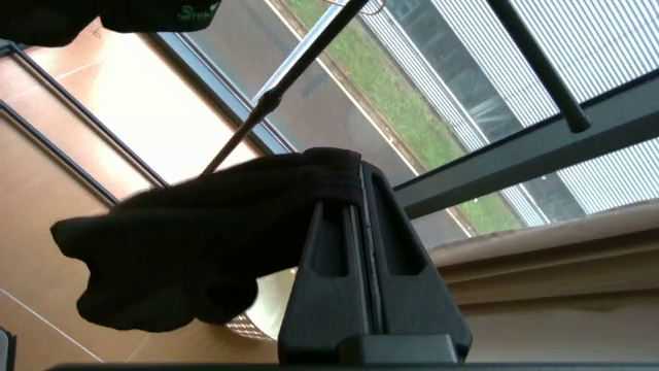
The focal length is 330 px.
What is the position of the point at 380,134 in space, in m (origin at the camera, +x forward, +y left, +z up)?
(1.328, -0.205, 0.194)

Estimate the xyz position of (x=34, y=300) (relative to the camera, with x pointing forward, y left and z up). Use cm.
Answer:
(88.4, 78.5, -31.3)

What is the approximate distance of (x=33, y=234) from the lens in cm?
91.6

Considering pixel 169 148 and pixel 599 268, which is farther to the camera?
pixel 169 148

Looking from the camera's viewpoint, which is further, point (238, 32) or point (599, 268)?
point (238, 32)

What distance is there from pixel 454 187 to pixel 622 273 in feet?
1.504

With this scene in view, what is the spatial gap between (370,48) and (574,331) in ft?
3.320

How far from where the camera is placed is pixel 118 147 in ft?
3.592

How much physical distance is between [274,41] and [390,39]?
0.426 meters

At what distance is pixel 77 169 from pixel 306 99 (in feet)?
2.693

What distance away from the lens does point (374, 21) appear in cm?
104.9

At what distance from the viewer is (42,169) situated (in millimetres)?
963

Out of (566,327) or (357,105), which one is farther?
(357,105)

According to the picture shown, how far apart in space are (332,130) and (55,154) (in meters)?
0.954

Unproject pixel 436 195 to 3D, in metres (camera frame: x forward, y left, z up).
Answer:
(1.102, -0.353, -0.038)

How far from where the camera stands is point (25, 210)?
0.917m

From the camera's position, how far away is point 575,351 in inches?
33.41

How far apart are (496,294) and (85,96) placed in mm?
1458

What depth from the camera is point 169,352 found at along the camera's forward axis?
3.419ft

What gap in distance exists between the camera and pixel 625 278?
2.735ft

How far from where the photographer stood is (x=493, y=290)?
1.063 metres
